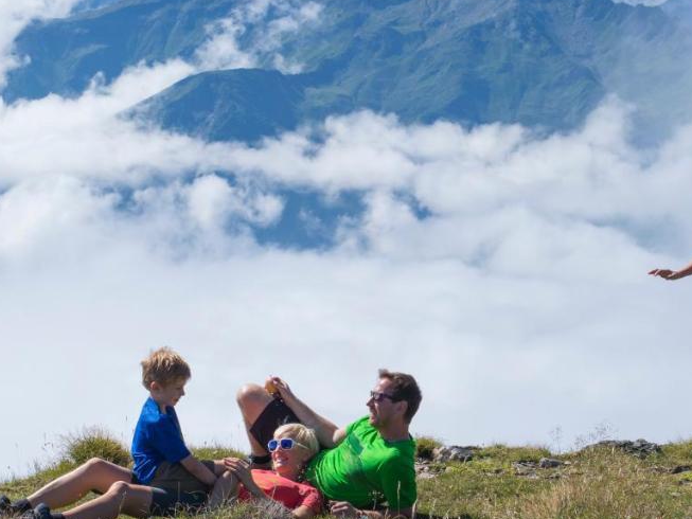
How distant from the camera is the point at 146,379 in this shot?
1081cm

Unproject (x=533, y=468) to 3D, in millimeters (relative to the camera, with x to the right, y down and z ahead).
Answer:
(2324, 2618, 14959)

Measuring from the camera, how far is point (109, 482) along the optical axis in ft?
36.8

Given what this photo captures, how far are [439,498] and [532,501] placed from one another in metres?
1.80

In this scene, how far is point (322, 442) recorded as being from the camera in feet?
39.8

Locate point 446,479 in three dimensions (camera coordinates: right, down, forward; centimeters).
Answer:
(117, 259, 1397)

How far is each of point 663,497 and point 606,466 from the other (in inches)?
95.1

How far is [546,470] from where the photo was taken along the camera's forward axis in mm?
14743

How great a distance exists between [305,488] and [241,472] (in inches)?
25.0

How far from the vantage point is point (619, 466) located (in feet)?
46.8

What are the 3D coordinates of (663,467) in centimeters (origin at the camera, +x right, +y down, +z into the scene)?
(384, 253, 1469)

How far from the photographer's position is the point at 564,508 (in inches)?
394

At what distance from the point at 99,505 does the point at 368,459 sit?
8.28 ft

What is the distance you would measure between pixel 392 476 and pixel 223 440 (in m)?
8.49

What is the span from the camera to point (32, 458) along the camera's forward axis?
56.2 feet

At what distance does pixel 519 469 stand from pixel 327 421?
12.1 feet

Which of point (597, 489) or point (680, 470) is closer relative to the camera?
point (597, 489)

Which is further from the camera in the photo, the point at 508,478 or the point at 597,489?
the point at 508,478

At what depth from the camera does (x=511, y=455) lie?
52.6 feet

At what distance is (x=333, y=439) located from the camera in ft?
39.9
